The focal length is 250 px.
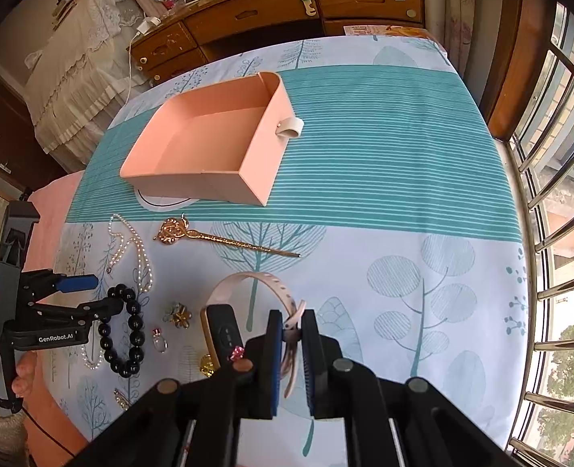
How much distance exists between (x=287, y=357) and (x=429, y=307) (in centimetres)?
10.2

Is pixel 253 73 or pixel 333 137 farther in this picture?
pixel 253 73

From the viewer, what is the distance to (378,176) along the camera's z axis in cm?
18.6

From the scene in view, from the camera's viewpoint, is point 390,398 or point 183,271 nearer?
point 390,398

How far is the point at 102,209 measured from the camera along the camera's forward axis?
29.4 centimetres

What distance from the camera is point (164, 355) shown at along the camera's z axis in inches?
7.07

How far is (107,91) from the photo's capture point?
0.83 meters

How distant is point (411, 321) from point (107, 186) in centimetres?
43.2

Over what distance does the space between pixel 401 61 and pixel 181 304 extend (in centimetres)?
37.6

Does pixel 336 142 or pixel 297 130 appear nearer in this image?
pixel 297 130

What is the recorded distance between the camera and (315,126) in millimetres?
226

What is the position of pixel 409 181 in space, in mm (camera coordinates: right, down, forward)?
(98, -43, 177)

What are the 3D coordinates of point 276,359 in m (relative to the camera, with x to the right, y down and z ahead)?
(-0.004, 0.044, 0.078)

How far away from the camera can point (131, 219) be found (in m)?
0.26

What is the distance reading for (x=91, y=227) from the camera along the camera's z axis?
29.1 cm

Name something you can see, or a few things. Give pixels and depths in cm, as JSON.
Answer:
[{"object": "watch", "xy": [225, 333], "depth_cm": 12.8}]

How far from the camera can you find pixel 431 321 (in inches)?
5.32

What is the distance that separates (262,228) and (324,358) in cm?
13.4
